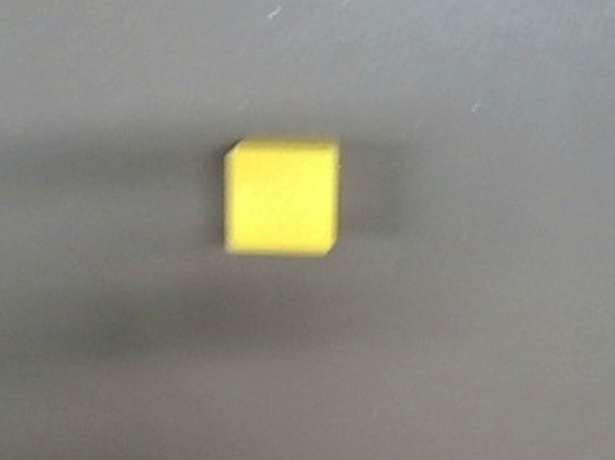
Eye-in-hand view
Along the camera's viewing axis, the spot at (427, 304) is 44.0 cm out.
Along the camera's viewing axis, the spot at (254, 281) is 44.2 cm out.
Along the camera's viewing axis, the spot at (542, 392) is 44.8 cm out.
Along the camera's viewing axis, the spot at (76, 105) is 42.5 cm out.
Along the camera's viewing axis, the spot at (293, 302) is 44.4 cm out.
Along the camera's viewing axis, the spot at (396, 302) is 44.0 cm out.
